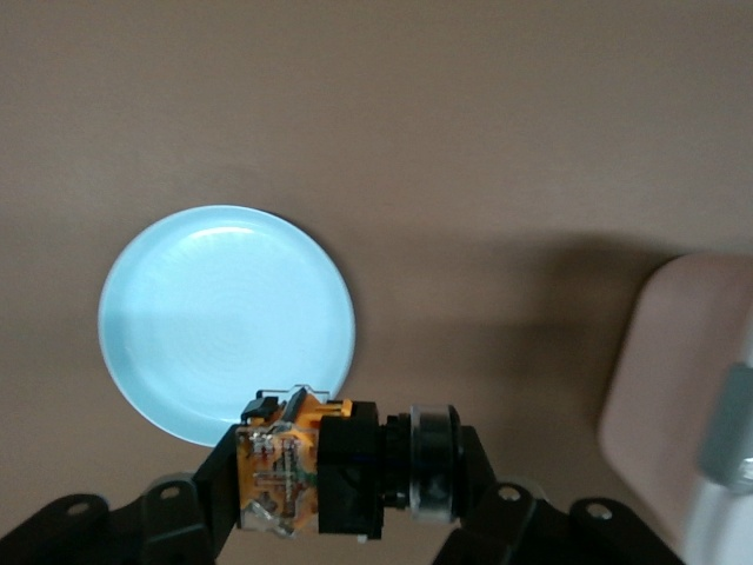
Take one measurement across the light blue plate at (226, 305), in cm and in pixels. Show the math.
Real size ≈ 18.4 cm
Opposite edges: (107, 364), (337, 270)
Size in pixels = √((337 − 107)² + (364 − 270)²) = 248 px
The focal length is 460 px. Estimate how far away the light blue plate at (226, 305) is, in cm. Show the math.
Distance = focal length × real size ÷ size in pixels = 460 × 18.4 ÷ 248 = 34.1 cm
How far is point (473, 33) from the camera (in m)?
0.339
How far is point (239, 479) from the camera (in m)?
0.136
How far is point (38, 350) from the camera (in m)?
0.348
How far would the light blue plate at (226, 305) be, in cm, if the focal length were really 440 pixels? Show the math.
Distance = focal length × real size ÷ size in pixels = 440 × 18.4 ÷ 248 = 32.6 cm
